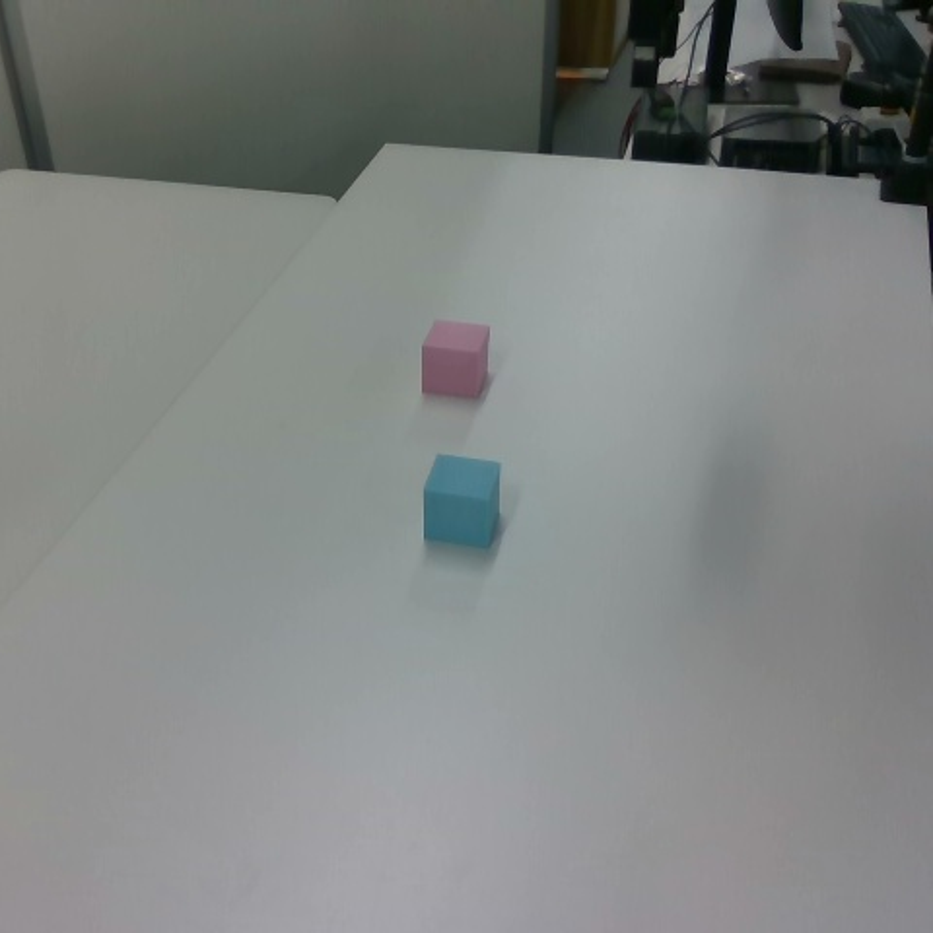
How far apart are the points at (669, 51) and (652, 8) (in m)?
0.133
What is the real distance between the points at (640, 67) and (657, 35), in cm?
3.7
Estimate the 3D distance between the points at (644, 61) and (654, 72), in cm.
1.6
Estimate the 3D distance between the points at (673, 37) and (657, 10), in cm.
12.7
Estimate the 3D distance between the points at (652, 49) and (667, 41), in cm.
10.2
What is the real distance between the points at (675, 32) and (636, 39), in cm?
11.8
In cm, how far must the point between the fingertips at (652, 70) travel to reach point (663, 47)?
4.5
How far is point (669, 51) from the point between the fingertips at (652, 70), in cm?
4.5
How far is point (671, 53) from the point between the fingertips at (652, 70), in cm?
4.5
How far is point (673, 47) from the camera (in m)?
1.083
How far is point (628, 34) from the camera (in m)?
0.979
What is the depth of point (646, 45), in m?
0.994
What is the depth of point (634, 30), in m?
0.979
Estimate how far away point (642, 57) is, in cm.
100.4
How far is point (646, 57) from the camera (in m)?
1.003
